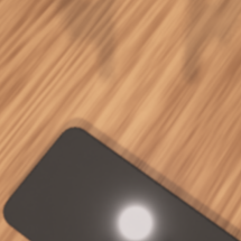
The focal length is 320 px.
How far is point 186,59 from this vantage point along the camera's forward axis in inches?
8.70

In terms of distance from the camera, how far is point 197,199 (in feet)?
0.627

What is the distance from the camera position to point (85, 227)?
0.598ft

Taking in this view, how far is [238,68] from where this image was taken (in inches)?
8.55

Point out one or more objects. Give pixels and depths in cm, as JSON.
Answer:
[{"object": "phone", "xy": [129, 240], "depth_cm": 17.8}]
